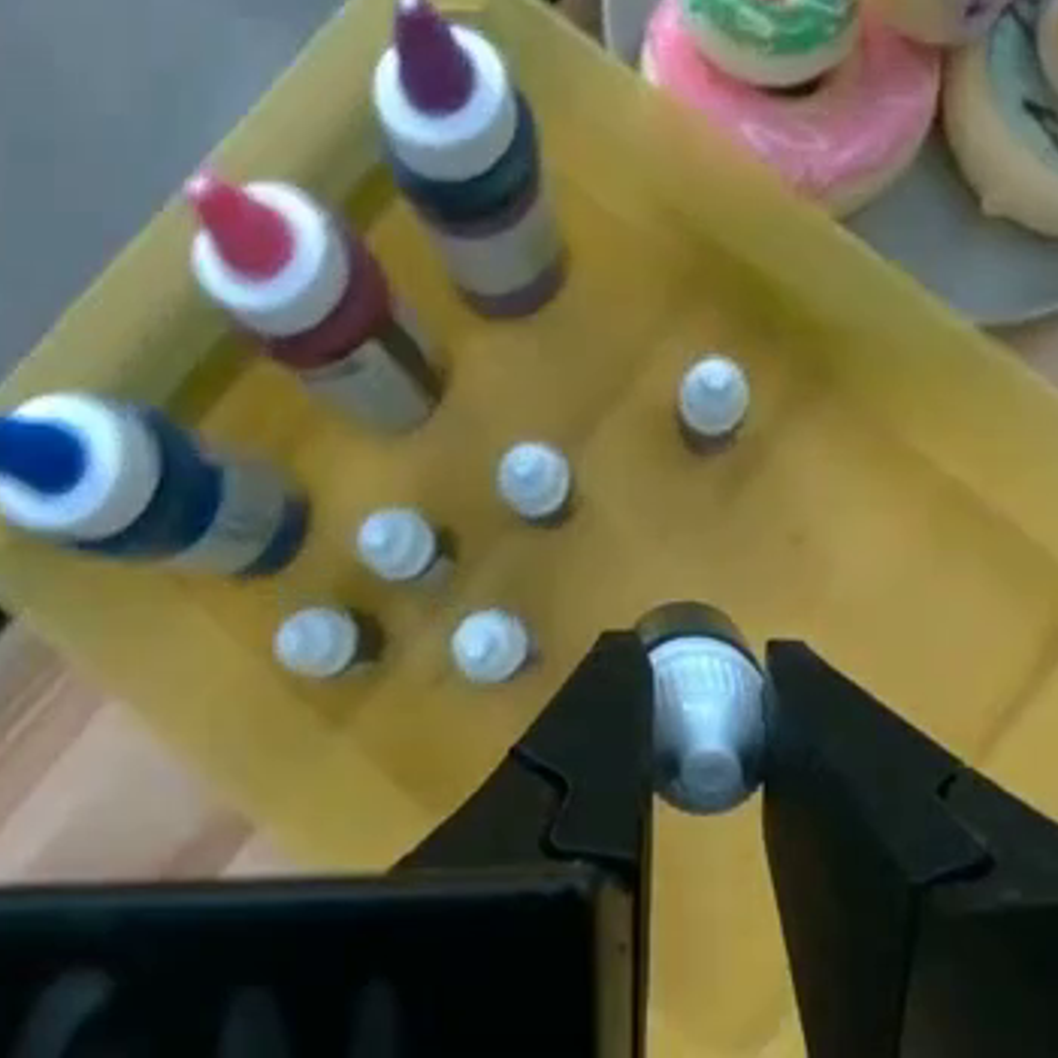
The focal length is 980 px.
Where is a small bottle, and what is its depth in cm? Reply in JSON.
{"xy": [107, 482], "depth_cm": 18.8}
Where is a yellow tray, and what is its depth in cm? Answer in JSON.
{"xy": [926, 527], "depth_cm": 27.7}
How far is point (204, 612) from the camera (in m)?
0.274
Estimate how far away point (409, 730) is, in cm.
27.4
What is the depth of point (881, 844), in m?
0.065
